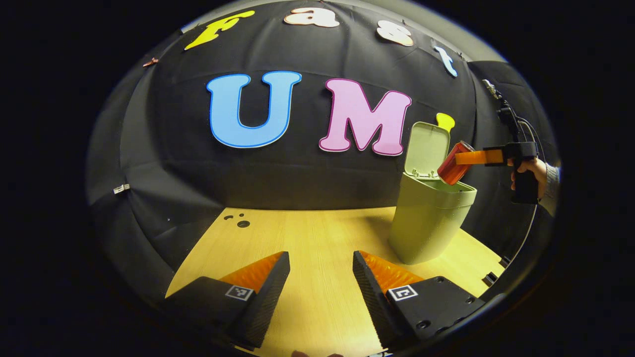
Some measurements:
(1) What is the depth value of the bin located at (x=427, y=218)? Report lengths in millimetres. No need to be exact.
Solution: 306
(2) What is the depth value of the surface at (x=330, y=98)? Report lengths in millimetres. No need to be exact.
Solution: 446
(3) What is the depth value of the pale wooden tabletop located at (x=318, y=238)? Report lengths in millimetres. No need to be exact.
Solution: 504
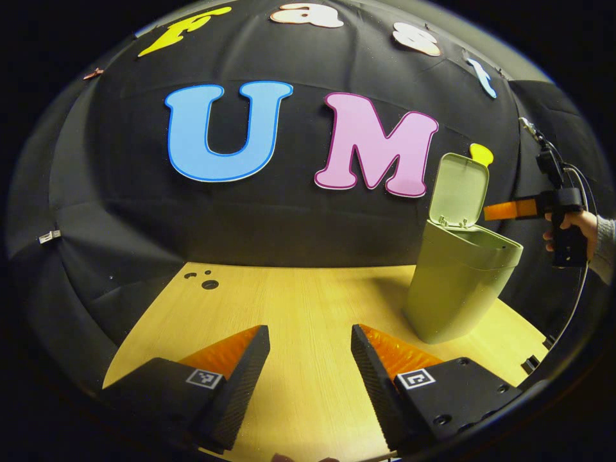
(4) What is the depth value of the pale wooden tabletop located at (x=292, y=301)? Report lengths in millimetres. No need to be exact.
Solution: 493
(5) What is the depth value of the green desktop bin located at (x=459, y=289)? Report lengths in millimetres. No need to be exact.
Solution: 281
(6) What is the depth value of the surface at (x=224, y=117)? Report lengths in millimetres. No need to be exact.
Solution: 377
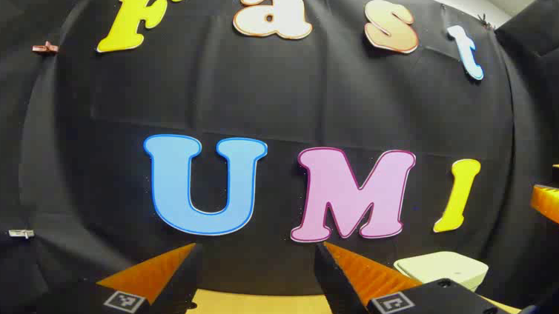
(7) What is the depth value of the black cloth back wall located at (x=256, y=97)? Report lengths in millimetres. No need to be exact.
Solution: 577
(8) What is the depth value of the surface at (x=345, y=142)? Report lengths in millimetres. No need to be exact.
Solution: 607
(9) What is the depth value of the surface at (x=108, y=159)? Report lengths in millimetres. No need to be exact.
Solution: 543
